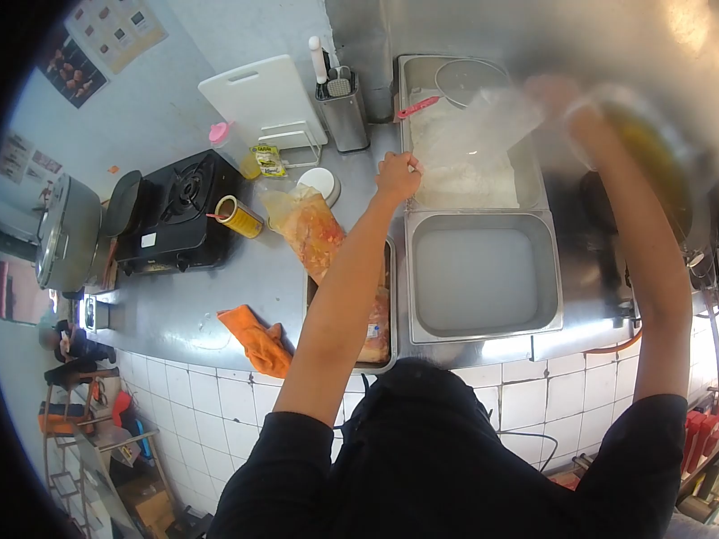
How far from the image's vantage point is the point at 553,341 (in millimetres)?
551

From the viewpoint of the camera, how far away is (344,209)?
0.747 metres

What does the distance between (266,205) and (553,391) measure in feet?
5.505

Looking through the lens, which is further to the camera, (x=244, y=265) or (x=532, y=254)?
(x=244, y=265)

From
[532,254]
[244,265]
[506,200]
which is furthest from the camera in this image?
[244,265]

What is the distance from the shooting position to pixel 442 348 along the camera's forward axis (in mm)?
1012

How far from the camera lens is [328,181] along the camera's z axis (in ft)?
2.249

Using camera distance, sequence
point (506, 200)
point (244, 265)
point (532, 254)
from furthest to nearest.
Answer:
1. point (244, 265)
2. point (506, 200)
3. point (532, 254)

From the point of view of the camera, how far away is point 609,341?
0.543 m

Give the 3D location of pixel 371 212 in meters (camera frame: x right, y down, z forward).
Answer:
(0.016, -0.085, 0.407)

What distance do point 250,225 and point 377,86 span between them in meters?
0.492

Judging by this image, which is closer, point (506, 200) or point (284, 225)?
point (284, 225)

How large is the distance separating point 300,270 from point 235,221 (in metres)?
0.212

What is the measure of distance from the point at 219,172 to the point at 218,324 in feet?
1.440

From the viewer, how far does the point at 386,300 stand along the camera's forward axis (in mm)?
615

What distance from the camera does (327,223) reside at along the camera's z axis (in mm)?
580

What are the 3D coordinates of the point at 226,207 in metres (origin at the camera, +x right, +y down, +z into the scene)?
(-0.346, -0.155, 0.638)

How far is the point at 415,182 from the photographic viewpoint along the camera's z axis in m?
0.465

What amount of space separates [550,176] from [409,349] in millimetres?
842

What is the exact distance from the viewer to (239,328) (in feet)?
2.213

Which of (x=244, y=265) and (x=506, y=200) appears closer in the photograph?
(x=506, y=200)

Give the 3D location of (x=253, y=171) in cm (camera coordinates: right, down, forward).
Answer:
(-33.5, -29.3, 76.5)

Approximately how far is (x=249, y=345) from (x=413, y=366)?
40.5cm
